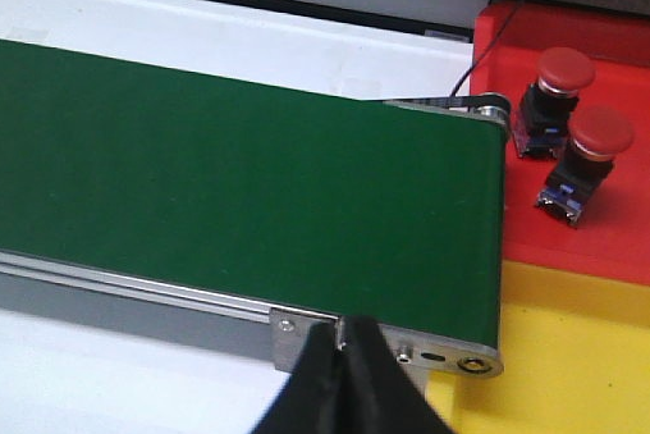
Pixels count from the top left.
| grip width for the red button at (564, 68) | 0.035 m |
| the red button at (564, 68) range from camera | 0.409 m |
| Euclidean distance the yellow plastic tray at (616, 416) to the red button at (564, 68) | 0.212 m |
